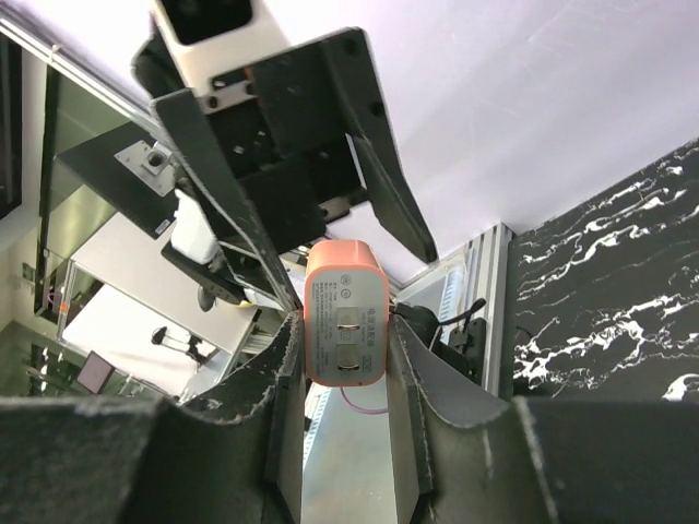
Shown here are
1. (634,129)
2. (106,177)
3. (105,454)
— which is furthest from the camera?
(106,177)

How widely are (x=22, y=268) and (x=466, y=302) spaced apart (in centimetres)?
463.4

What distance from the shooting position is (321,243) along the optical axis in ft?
0.503

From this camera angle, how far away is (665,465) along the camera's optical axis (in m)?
0.031

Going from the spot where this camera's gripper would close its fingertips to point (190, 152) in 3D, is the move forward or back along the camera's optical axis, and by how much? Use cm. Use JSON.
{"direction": "forward", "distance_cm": 4.4}

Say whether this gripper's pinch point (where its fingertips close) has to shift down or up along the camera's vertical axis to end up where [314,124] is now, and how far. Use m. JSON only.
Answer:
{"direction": "up", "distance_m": 0.095}

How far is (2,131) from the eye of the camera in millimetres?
2977

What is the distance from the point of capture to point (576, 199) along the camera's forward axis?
662 mm

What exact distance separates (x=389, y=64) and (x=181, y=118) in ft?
1.657

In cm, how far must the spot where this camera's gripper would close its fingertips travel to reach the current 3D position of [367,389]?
70.9

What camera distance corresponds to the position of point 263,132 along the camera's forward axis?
225 millimetres

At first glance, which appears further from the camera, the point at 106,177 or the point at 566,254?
the point at 106,177

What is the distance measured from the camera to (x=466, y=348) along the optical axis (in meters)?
0.623

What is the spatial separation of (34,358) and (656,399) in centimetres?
490.7

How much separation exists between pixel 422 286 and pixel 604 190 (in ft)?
1.259

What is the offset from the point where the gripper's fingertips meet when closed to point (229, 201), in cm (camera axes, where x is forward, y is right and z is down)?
(4.5, -5.5, -4.9)

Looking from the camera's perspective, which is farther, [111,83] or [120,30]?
[111,83]

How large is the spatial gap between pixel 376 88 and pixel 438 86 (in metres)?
0.464

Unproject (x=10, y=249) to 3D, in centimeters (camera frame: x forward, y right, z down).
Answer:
(371.2, -301.6, -15.1)

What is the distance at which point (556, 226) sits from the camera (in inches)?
24.96

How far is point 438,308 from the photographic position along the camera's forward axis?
0.776 m

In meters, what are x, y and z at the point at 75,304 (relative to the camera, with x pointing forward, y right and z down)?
(3.033, -1.990, 0.268)

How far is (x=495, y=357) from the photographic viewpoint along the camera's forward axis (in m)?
0.579

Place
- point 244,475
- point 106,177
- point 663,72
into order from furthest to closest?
point 106,177 → point 663,72 → point 244,475

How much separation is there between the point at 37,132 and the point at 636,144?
3.549 m

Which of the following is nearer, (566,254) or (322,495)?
(566,254)

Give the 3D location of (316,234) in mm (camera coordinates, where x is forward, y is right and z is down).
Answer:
(250, -22, -19)
